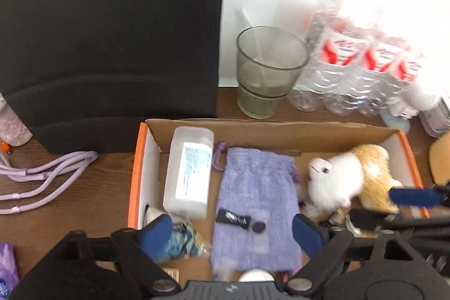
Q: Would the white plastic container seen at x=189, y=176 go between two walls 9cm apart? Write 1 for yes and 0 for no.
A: 1
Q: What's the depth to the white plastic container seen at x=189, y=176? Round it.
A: ~21cm
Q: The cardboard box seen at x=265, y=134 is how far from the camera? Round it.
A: ~26cm
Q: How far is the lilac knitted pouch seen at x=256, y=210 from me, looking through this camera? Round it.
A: ~25cm
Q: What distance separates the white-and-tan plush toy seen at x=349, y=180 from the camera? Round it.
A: ~24cm
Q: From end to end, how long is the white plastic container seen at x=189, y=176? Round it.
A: ~9cm
